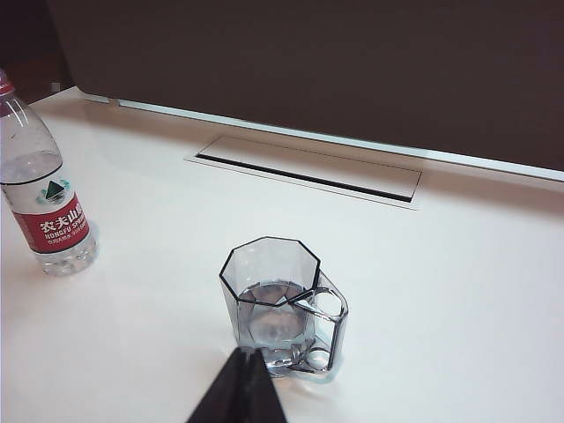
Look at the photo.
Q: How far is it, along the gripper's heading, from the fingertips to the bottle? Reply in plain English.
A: The approach depth from the fingertips to the bottle is about 28.7 cm.
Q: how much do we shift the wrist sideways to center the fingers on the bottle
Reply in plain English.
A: The lateral move that lines the hand up with the bottle is 24.6 cm left.
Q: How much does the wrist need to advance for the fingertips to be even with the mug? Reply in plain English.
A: The remaining forward travel before the fingers are even with the mug is 22.5 cm.
